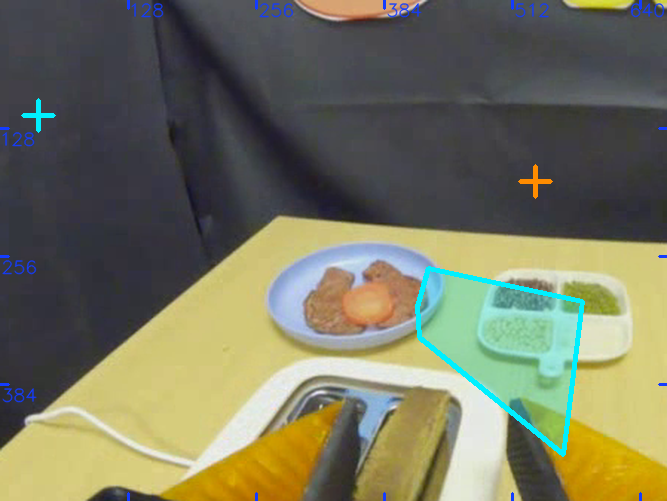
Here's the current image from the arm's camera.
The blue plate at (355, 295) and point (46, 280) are 576 mm apart.
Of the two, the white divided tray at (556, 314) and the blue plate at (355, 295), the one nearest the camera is the white divided tray.
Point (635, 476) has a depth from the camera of 85 mm.
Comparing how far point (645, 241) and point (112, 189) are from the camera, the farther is point (112, 189).
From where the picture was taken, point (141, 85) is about 790 mm away.
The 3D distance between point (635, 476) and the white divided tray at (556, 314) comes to 408 mm.
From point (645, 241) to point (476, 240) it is 307 mm.
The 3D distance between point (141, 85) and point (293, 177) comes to 355 mm.
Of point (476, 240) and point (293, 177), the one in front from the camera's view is point (476, 240).
